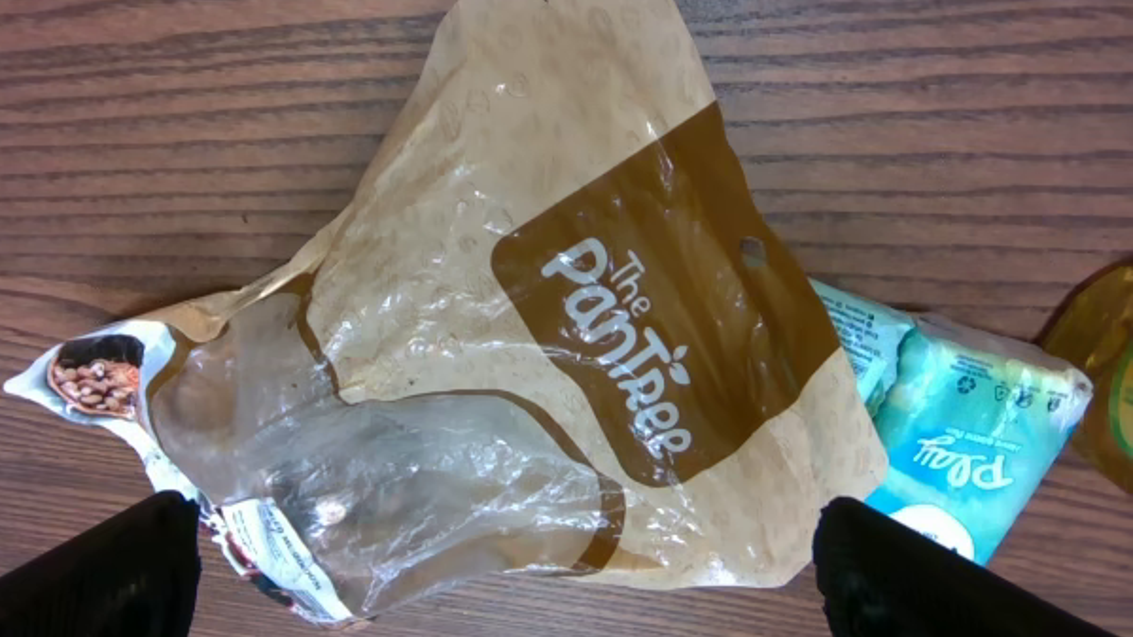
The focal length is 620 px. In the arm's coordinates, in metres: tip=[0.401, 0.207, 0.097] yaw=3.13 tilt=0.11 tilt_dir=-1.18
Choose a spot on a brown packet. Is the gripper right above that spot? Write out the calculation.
Brown packet: pixel (524, 386)
Going straight down, the gripper lands at: (531, 390)
Offset right in the image ≈ -0.001 m
Offset up in the image ≈ 0.000 m
Image right, in the arm's axes = (cos(yaw), sin(yaw)) = (cos(3.13), sin(3.13)) = (-1.000, 0.012)
Image up, in the arm's axes = (-sin(yaw), cos(yaw)) = (-0.012, -1.000)
Move = offset right * image right + offset up * image up = -0.001 * (-1.000, 0.012) + 0.000 * (-0.012, -1.000) = (0.001, 0.000) m
Goal = tip + move = (0.401, 0.207) + (0.001, 0.000) = (0.402, 0.207) m
Length of the move = sqrt(0.001^2 + 0.000^2) = 0.001 m
Lined up (within 0.02 m)? 0.001 < 0.02, so yes
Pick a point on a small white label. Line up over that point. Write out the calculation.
Small white label: pixel (265, 537)
Going straight down, the gripper lands at: (531, 390)
Offset right in the image ≈ -0.081 m
Offset up in the image ≈ -0.066 m
Image right, in the arm's axes = (cos(yaw), sin(yaw)) = (cos(3.13), sin(3.13)) = (-1.000, 0.012)
Image up, in the arm's axes = (-sin(yaw), cos(yaw)) = (-0.012, -1.000)
Move = offset right * image right + offset up * image up = -0.081 * (-1.000, 0.012) + (-0.066) * (-0.012, -1.000) = (0.082, 0.065) m
Goal = tip + move = (0.401, 0.207) + (0.082, 0.065) = (0.483, 0.272) m
Length of the move = sqrt(0.082^2 + 0.065^2) = 0.105 m
Lined up to begin with (within 0.02 m)? 0.105 >= 0.02, so no
